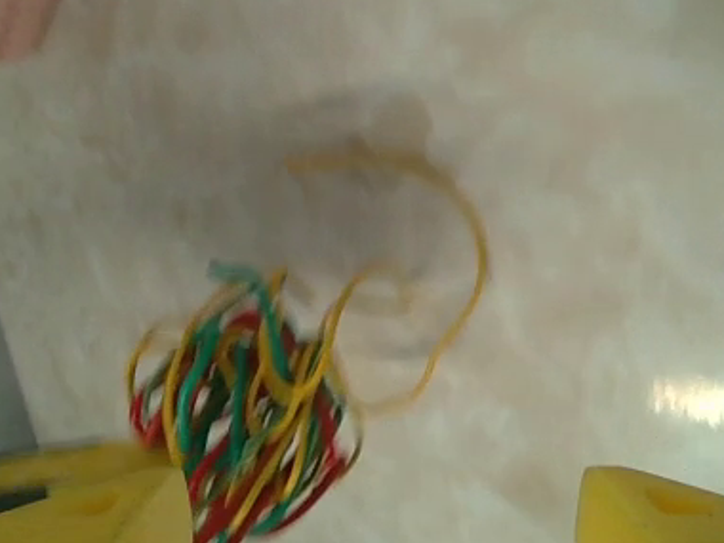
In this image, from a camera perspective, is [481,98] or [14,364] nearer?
[481,98]

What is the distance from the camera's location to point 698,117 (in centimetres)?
15.9

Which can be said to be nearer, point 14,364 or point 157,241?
point 157,241

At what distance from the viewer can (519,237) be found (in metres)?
0.206

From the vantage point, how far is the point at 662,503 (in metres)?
0.079

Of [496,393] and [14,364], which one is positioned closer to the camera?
[496,393]

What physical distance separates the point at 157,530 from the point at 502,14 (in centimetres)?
15.1

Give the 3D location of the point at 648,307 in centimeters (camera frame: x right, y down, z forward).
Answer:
(7.1, 0.9, 18.4)

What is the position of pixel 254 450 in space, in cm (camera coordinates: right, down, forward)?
(-2.6, 4.3, 18.3)

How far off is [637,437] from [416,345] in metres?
0.079

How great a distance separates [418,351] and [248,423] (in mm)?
82

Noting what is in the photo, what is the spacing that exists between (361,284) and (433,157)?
0.063 meters

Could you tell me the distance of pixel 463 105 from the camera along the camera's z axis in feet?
0.675

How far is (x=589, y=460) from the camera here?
214mm

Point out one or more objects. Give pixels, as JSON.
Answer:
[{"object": "cables", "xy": [246, 402]}]

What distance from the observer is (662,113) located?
0.542 ft

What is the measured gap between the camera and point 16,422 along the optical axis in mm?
713

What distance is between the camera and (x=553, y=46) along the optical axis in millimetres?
180
